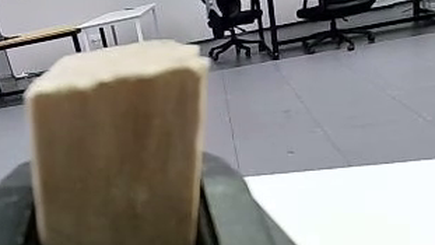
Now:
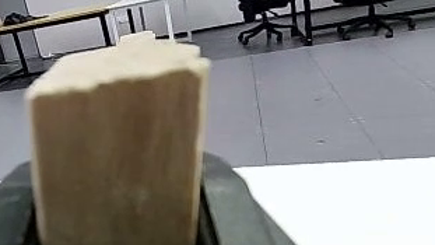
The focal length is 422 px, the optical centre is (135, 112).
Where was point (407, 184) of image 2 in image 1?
[357, 188]
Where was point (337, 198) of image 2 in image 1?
[293, 204]
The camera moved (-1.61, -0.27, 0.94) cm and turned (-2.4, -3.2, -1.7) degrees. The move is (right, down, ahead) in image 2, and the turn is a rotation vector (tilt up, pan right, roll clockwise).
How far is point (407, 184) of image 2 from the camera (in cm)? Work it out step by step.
In image 1: (357, 188)
Lens distortion: small
Corrected for the turn = (357, 188) rotated by (2.4, 3.2, 1.7) degrees = (384, 179)
Shift in x = 384 − 407 = -23 px
Pixels from centre = 384 − 135 = 249 px
Depth = (focal length × move right − pixels from centre × move ahead) / shift = (422 × (-1.61) − 249 × 0.94) / (-23) = (-679.42 − 234.06) / (-23) = -913.48 / (-23) = 39.7 cm
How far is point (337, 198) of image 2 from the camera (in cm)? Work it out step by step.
In image 1: (293, 204)
Lens distortion: small
Corrected for the turn = (293, 204) rotated by (2.4, 3.2, 1.7) degrees = (316, 193)
Shift in x = 316 − 337 = -21 px
Pixels from centre = 316 − 135 = 181 px
Depth = (focal length × move right − pixels from centre × move ahead) / shift = (422 × (-1.61) − 181 × 0.94) / (-21) = (-679.42 − 170.14) / (-21) = -849.56 / (-21) = 40.5 cm
